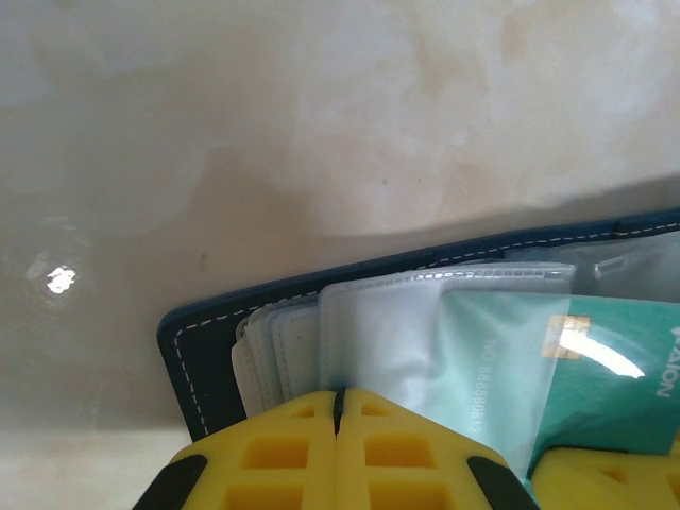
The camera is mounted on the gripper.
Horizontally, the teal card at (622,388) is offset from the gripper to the right.
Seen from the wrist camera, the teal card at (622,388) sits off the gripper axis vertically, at 7 mm up.
